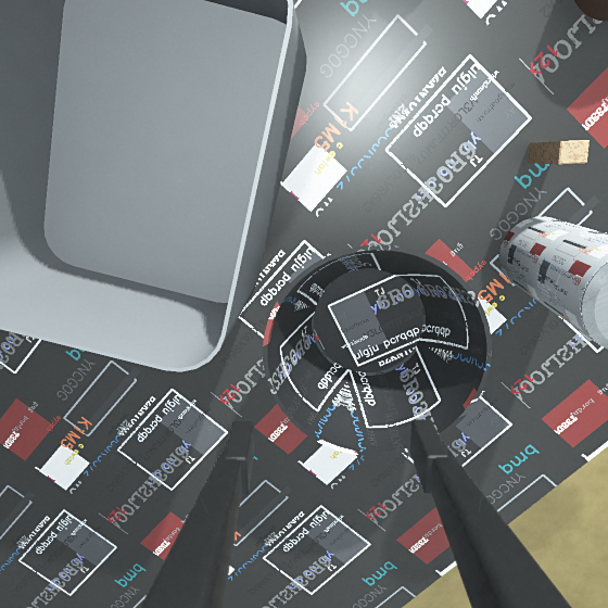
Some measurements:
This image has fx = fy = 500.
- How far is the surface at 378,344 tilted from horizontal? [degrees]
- About 0 degrees.
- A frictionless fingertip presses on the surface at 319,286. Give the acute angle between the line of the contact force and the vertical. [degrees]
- About 64 degrees.
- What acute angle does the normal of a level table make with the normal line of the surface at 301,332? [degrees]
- About 64 degrees.
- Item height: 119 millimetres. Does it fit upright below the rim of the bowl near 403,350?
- No.
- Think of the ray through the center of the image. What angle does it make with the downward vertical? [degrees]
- About 17 degrees.
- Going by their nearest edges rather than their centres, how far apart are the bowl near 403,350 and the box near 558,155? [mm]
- About 90 millimetres.
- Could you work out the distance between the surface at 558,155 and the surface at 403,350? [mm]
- About 171 millimetres.
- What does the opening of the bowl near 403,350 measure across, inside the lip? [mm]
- About 138 millimetres.
